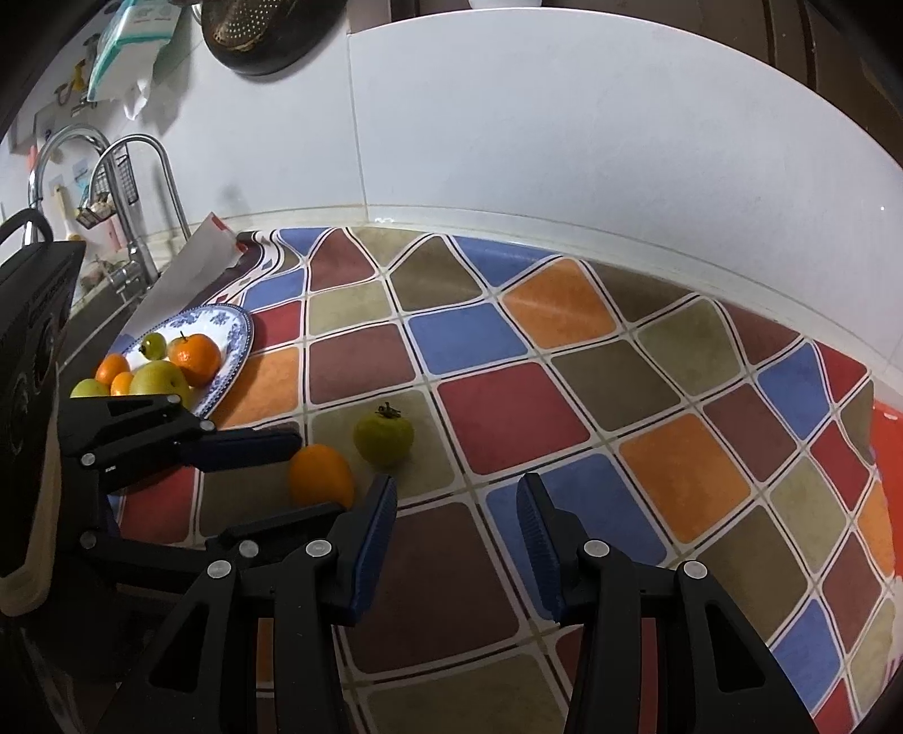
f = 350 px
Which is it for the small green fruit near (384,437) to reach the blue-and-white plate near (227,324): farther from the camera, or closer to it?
farther
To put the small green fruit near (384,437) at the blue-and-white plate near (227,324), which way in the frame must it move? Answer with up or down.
up
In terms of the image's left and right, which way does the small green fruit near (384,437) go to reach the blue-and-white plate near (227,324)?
left
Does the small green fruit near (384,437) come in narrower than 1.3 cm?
no
